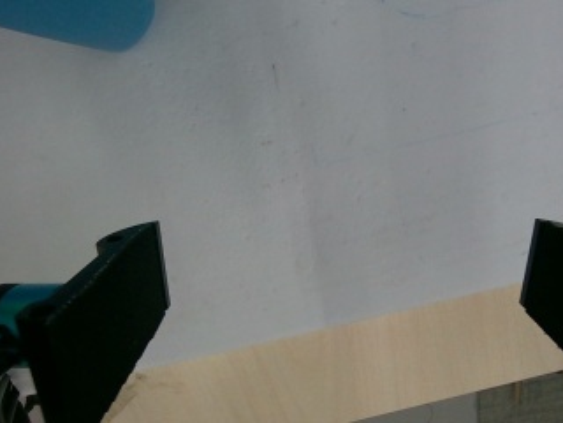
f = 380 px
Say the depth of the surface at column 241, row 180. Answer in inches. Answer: 9.8
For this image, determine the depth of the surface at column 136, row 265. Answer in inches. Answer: 3.5
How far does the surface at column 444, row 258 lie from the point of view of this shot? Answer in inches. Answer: 10.8
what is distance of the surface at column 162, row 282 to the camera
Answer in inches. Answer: 4.1
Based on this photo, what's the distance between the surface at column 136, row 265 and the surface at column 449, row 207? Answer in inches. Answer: 9.0
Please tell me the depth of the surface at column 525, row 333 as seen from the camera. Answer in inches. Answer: 12.8
